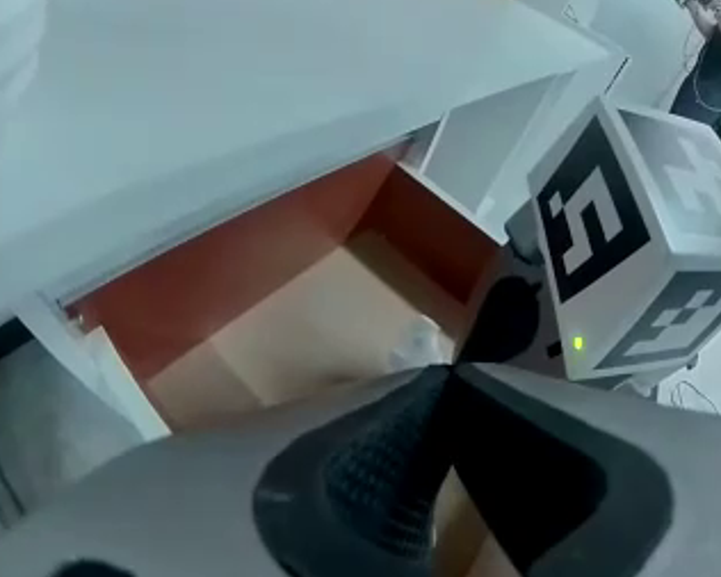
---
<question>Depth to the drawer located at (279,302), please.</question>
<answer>About 13 inches from the camera.</answer>
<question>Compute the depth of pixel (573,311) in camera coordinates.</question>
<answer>Maybe 4 inches.</answer>
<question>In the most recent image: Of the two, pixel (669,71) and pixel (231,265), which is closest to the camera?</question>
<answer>I'd say pixel (231,265).</answer>
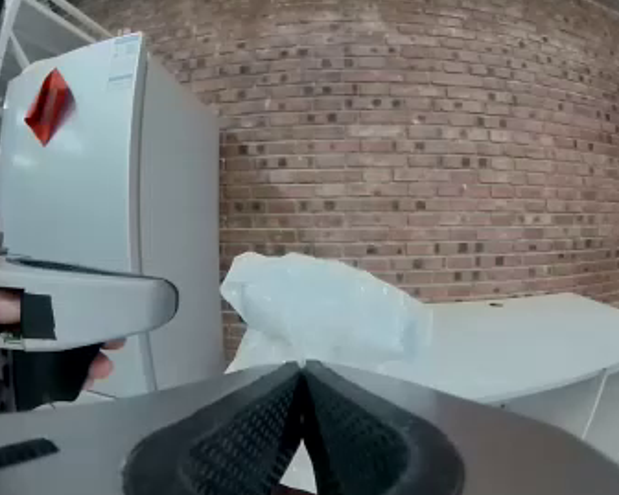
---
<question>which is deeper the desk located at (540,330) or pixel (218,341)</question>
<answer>Probably pixel (218,341).</answer>
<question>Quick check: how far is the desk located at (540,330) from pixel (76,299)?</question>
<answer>About 45 inches.</answer>
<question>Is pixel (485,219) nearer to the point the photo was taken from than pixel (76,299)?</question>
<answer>nope</answer>
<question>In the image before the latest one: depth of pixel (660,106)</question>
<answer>67 inches, roughly.</answer>
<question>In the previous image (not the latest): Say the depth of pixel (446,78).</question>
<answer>I'd say 5 inches.</answer>
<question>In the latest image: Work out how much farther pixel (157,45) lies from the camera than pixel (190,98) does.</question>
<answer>By about 12 inches.</answer>
